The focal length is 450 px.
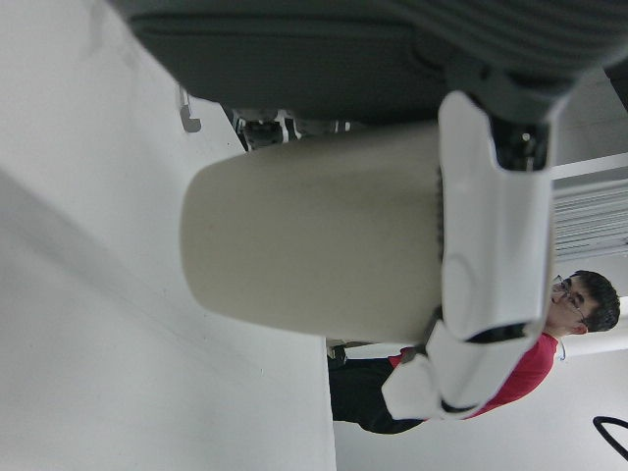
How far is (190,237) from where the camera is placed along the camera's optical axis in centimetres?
13.6

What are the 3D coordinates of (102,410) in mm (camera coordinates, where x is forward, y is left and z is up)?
(329, 155, -129)

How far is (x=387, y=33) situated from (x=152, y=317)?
39.5 cm

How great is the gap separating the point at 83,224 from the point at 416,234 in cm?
31.1

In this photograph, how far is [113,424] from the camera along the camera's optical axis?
0.338 meters

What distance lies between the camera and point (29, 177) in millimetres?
298

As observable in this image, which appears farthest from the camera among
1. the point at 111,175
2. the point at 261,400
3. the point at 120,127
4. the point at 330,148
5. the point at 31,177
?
the point at 261,400

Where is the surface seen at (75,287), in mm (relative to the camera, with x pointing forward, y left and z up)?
(322, 171, -39)

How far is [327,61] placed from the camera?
8.2 centimetres

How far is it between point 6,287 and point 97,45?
0.794ft

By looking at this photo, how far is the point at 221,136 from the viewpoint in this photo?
694 millimetres

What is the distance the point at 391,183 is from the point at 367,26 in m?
0.041

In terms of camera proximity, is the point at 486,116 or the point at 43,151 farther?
the point at 43,151

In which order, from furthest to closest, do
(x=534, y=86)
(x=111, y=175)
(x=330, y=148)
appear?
(x=111, y=175) → (x=330, y=148) → (x=534, y=86)

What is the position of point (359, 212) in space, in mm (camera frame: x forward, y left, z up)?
(108, -11, 5)

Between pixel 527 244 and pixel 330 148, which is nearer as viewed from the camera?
pixel 527 244

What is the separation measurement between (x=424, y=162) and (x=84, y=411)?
311 mm

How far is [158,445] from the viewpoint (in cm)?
39.1

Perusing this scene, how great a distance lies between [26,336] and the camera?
274mm

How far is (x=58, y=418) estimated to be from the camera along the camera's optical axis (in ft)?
0.942

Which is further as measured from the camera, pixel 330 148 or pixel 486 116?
pixel 330 148

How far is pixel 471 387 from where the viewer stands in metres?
0.094

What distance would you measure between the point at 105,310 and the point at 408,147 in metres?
0.317
